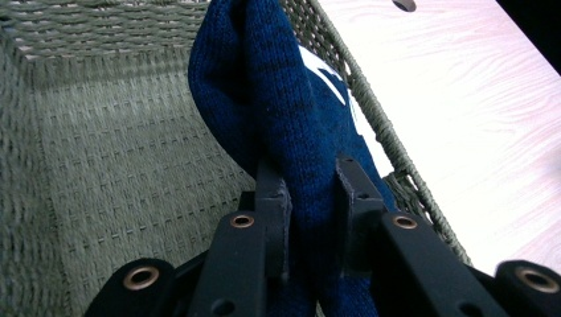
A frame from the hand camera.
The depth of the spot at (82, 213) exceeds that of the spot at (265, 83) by 15.3 centimeters.
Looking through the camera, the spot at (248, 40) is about 9.1 centimeters away.
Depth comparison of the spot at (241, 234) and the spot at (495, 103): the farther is the spot at (495, 103).
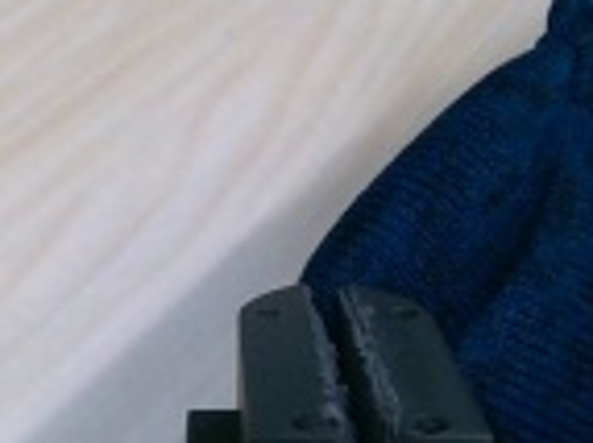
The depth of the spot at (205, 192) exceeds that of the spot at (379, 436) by 20.1 centimeters.
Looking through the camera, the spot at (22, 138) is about 28.7 centimeters away.
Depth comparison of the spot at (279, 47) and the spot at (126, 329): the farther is the spot at (279, 47).
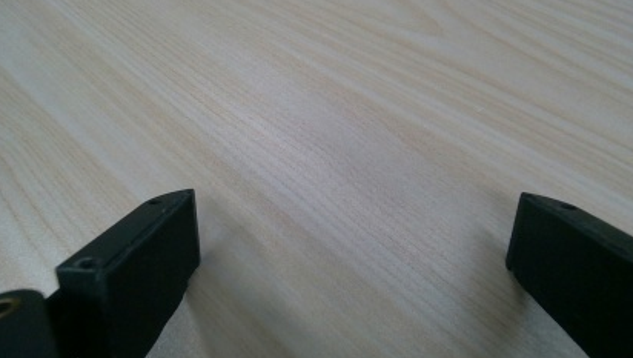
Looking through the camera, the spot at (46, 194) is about 11.1 centimeters away.
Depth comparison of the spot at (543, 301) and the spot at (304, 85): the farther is the spot at (304, 85).
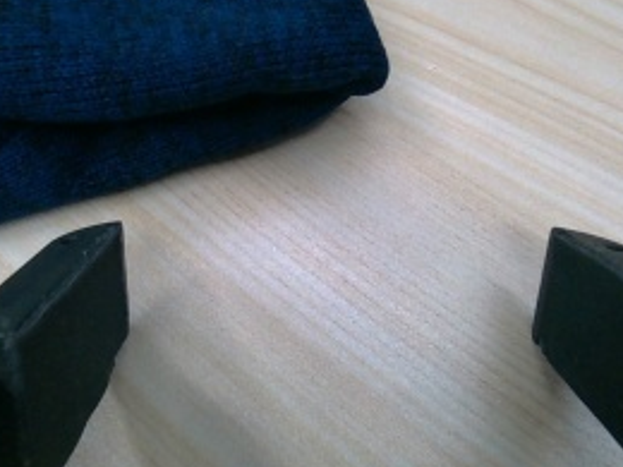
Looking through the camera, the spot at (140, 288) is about 10.7 centimeters away.
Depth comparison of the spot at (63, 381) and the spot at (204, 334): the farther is the spot at (204, 334).
